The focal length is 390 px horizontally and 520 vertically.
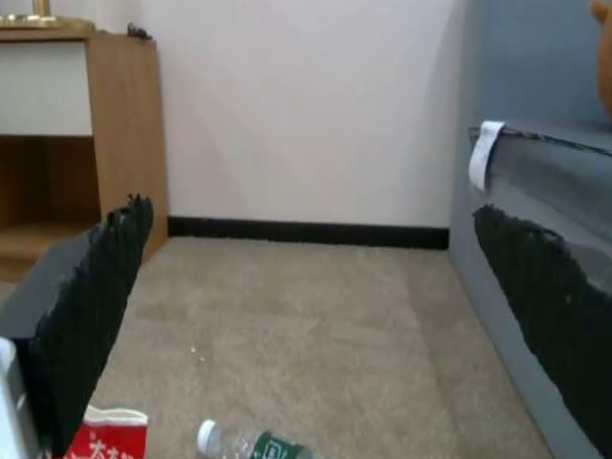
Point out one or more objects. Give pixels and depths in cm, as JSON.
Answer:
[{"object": "bottle", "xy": [255, 449], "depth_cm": 46.6}, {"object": "red-and-white cup", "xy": [100, 454], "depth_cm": 47.3}]

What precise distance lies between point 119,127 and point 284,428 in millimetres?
659

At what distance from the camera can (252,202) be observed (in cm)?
116.3

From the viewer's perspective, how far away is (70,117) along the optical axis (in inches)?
31.61

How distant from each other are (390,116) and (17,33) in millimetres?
898

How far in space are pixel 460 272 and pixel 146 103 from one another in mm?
871

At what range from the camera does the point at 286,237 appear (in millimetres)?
1168

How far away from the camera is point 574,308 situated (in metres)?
0.089

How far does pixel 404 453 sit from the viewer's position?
54.7 centimetres

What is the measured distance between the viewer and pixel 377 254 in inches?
43.79

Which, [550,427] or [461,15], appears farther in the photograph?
[461,15]

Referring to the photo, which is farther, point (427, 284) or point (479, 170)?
point (427, 284)

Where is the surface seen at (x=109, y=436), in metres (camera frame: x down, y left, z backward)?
(0.190, 0.241, -0.466)

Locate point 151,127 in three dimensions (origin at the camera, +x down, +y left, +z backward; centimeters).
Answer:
(-21.3, 42.9, -104.4)

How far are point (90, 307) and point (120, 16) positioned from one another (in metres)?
1.202

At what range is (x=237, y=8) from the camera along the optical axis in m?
1.051

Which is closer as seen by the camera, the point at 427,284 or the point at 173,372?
the point at 173,372

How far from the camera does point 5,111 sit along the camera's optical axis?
80.8 cm
